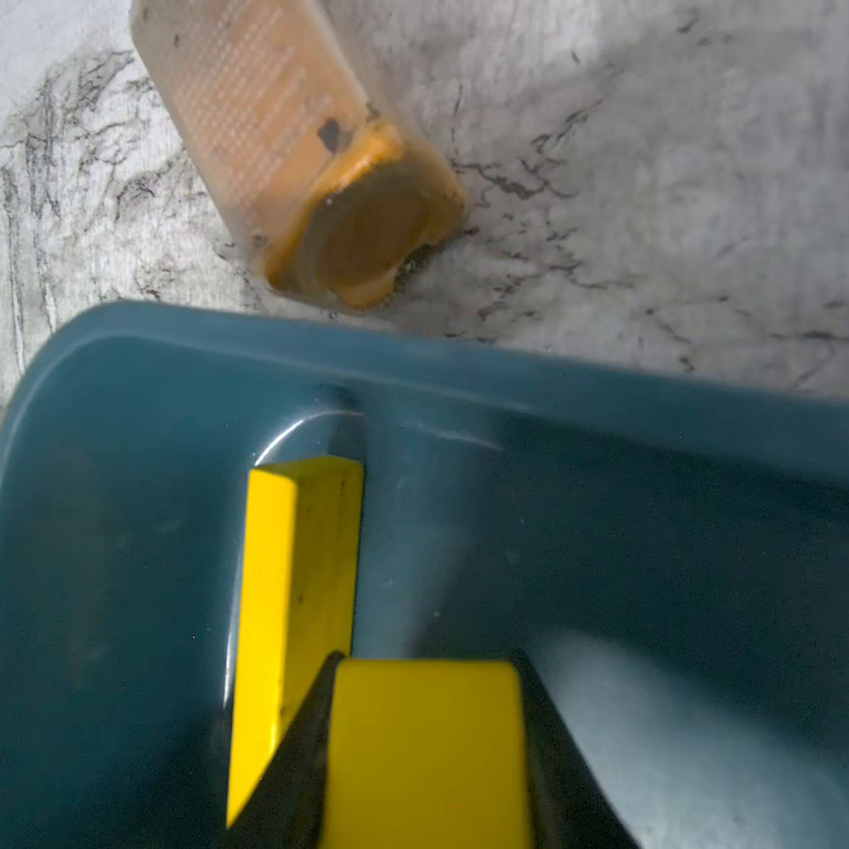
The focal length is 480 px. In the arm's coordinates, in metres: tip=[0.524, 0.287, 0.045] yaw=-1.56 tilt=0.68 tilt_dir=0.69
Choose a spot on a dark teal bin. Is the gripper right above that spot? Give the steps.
Dark teal bin: pixel (805, 596)
Going straight down, the gripper lands at: (473, 637)
Offset right in the image: about 0.066 m
Offset up in the image: about 0.019 m
Image right, in the arm's axes = (cos(yaw), sin(yaw)) = (cos(-1.56), sin(-1.56)) = (0.011, -1.000)
Image up, in the arm's axes = (-sin(yaw), cos(yaw)) = (1.000, 0.011)
Move = offset right * image right + offset up * image up = 0.066 * (0.011, -1.000) + 0.019 * (1.000, 0.011) = (0.020, -0.066) m
Target = tip + move = (0.524, 0.287) + (0.020, -0.066) = (0.544, 0.221) m
Distance to move = sqrt(0.020^2 + (-0.066)^2) = 0.069 m
Lined up (within 0.02 m)? 0.069 >= 0.02, so no
